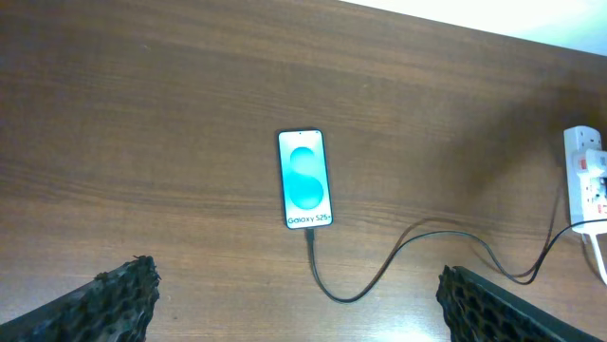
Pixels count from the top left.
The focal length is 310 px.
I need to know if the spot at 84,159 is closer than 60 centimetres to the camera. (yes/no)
Yes
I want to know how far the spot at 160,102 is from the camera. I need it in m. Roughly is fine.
0.49
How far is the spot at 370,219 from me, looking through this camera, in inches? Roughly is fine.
20
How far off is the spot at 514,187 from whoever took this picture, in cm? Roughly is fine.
58
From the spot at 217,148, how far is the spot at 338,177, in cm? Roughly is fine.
20
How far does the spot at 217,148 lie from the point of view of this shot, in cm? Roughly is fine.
49
